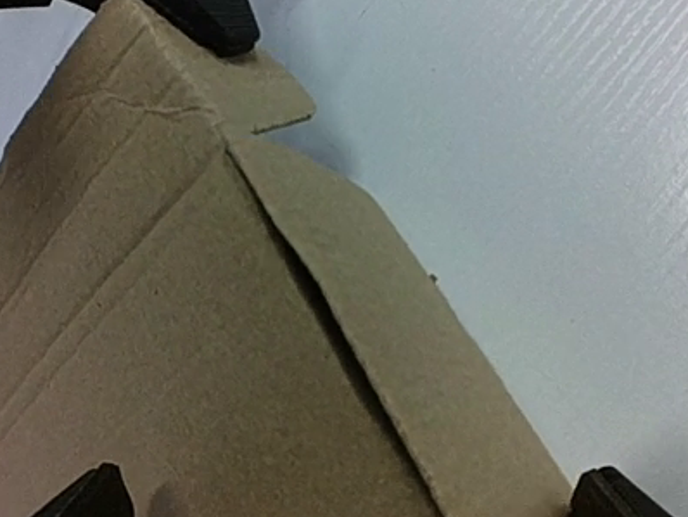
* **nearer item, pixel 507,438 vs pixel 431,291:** pixel 507,438
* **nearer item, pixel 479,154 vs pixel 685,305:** pixel 685,305
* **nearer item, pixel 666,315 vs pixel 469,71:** pixel 666,315
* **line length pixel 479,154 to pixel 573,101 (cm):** 2.6
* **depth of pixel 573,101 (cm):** 12.2
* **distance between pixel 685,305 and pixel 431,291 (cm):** 5.6
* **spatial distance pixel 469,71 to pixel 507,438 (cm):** 8.7
